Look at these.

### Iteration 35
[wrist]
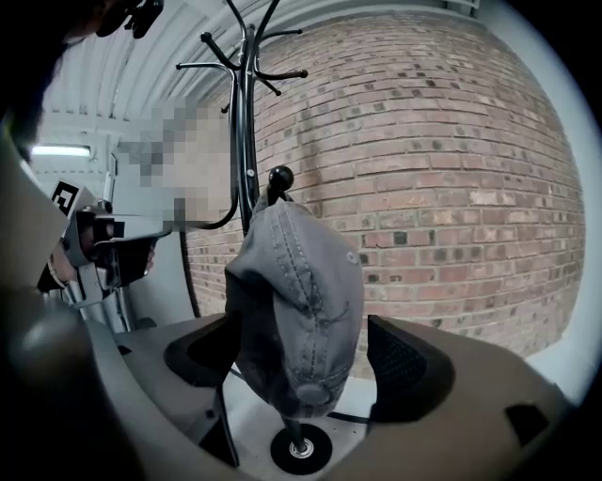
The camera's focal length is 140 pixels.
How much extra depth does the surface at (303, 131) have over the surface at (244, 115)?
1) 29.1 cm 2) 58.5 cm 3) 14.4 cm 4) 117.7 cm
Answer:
1) 29.1 cm
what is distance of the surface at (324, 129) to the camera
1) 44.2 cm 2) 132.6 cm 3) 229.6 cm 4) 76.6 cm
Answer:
1) 44.2 cm
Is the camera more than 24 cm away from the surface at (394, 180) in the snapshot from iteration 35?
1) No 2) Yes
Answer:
2) Yes

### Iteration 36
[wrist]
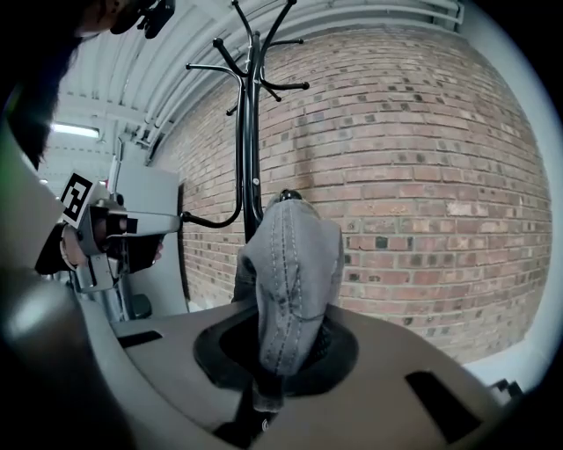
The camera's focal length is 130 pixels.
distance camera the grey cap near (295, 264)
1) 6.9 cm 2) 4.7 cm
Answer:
1) 6.9 cm
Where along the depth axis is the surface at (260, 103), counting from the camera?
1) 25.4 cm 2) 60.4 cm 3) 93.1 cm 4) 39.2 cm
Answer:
2) 60.4 cm
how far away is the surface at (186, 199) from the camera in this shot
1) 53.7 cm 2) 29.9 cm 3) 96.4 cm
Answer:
3) 96.4 cm
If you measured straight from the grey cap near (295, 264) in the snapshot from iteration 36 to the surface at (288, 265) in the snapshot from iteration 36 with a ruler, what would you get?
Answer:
0.3 cm.
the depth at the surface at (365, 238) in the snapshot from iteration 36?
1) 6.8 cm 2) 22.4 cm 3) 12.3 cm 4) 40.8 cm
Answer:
4) 40.8 cm
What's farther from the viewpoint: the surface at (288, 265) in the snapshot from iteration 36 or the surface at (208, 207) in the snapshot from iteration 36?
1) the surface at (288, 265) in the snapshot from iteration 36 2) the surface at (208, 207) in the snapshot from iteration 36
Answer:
2) the surface at (208, 207) in the snapshot from iteration 36
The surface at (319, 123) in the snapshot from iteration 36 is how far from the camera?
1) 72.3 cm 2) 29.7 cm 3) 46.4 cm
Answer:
3) 46.4 cm
